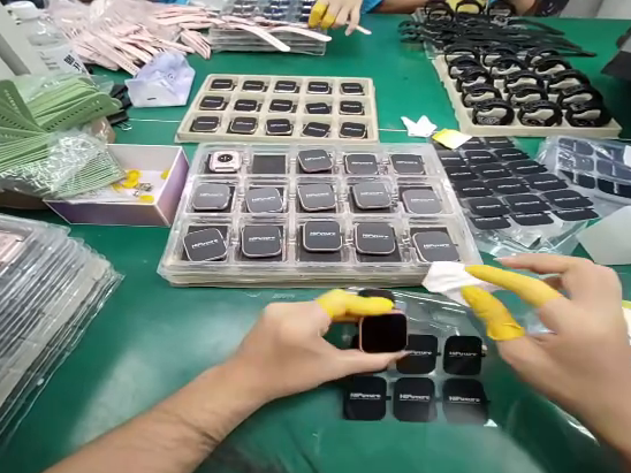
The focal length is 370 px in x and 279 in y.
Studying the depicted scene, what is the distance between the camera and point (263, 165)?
441 mm

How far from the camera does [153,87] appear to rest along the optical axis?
53.9cm

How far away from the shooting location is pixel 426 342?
0.328 m

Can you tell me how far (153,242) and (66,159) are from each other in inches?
5.67

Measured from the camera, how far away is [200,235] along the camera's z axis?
359mm

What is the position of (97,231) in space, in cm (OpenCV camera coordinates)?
(-25.8, -0.9, 41.8)

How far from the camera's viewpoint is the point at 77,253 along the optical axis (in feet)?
0.999

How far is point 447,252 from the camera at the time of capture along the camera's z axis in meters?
0.365

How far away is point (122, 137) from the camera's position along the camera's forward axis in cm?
53.1

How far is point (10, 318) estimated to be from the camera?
25.6 centimetres

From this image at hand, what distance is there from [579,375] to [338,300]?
6.33 inches

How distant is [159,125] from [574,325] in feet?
1.937

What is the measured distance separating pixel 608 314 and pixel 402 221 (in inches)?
7.26

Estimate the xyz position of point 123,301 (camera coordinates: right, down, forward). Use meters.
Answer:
(-0.196, 0.087, 0.368)

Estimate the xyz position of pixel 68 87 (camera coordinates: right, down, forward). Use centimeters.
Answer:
(-30.0, -24.0, 40.9)

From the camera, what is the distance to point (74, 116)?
400mm

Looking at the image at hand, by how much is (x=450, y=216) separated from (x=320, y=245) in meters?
0.145

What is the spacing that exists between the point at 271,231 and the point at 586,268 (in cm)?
25.2
